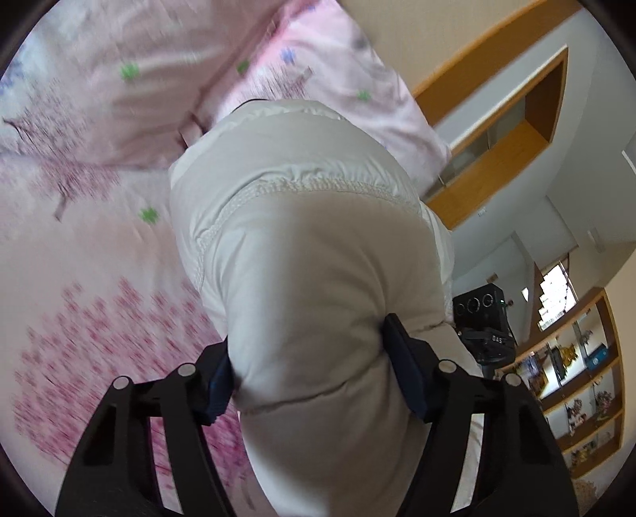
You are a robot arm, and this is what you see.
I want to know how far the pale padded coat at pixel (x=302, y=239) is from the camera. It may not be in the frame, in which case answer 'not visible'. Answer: 0.090 metres.
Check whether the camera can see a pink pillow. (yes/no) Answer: Yes.
